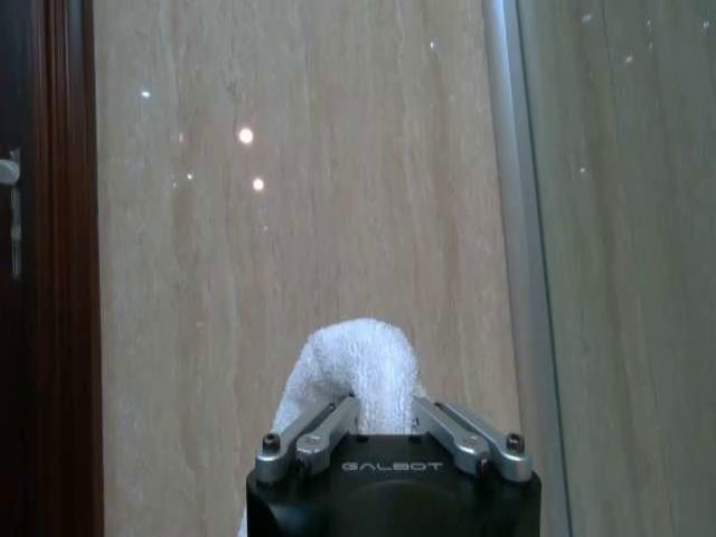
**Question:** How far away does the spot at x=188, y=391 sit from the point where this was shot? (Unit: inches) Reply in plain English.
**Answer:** The spot at x=188, y=391 is at a depth of 15.8 in.

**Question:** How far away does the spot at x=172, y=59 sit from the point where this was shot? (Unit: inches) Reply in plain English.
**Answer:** The spot at x=172, y=59 is at a depth of 17.1 in.

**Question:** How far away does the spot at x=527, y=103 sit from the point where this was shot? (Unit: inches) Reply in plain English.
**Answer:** The spot at x=527, y=103 is at a depth of 19.0 in.

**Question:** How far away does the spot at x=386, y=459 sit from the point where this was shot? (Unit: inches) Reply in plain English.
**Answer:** The spot at x=386, y=459 is at a depth of 5.1 in.

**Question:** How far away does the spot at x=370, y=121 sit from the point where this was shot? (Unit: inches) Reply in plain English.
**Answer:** The spot at x=370, y=121 is at a depth of 18.7 in.

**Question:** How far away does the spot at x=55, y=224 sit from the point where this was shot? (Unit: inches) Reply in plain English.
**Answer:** The spot at x=55, y=224 is at a depth of 14.9 in.

